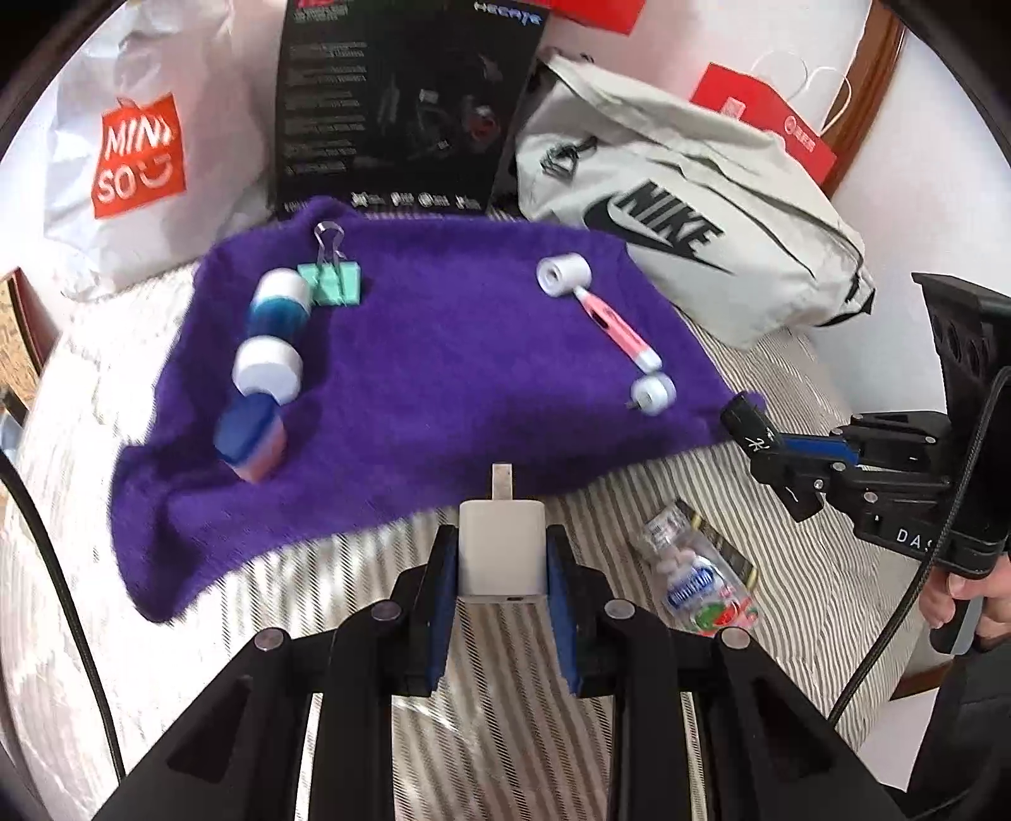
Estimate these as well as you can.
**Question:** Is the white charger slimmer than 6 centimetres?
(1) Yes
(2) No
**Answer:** 1

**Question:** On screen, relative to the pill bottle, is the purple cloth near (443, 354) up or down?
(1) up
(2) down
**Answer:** 1

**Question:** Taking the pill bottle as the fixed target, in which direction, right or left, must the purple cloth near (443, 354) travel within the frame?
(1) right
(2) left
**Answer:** 1

